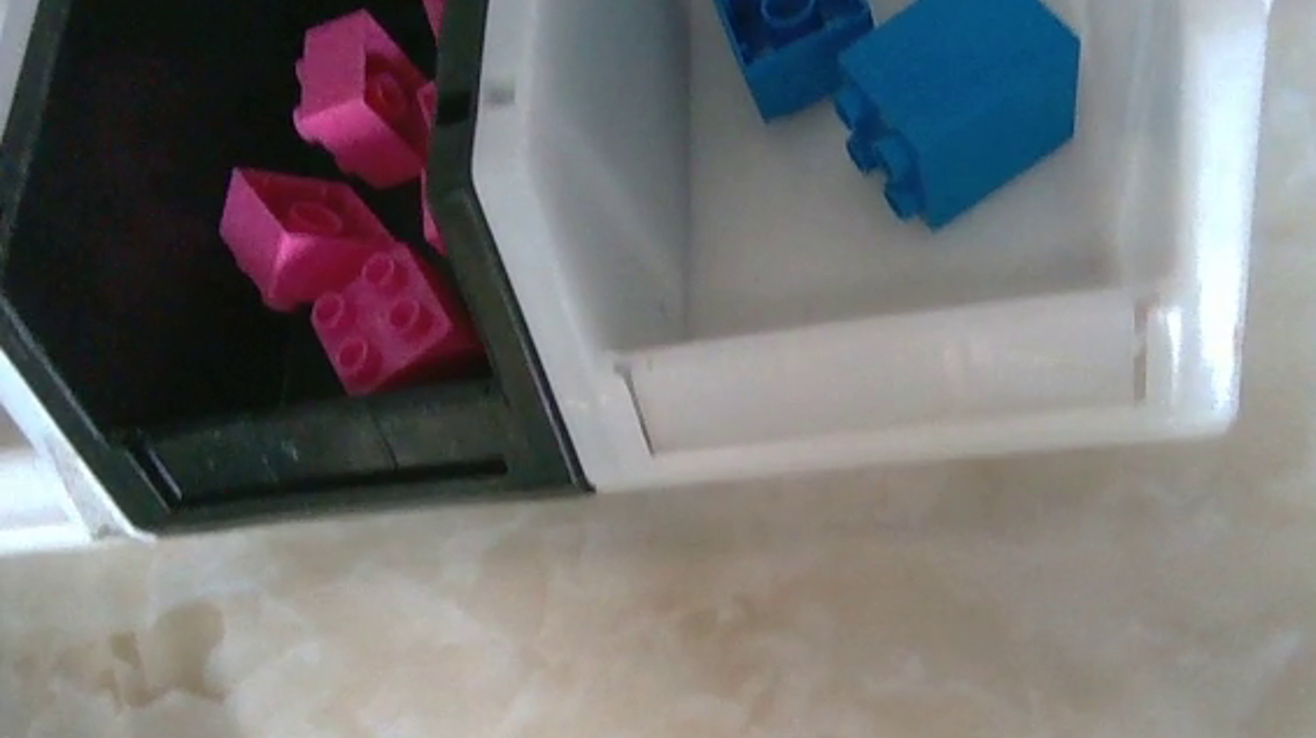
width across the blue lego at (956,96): 5 cm
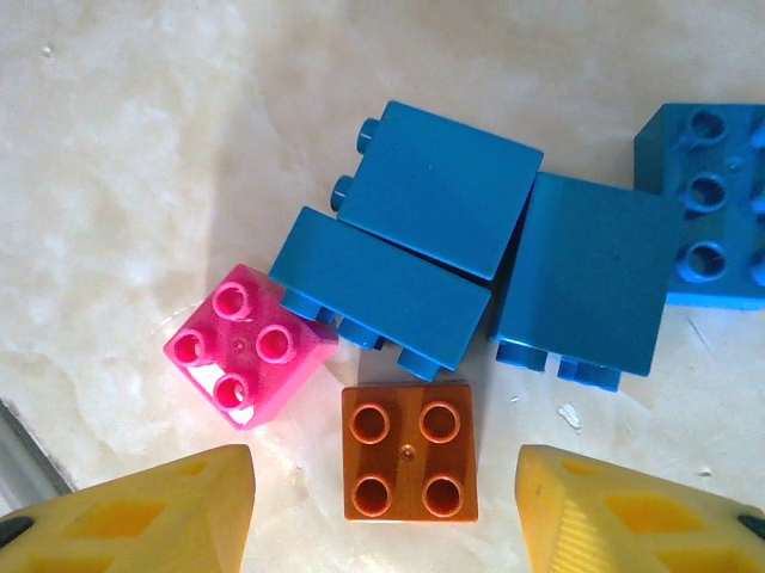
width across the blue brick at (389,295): 2 cm
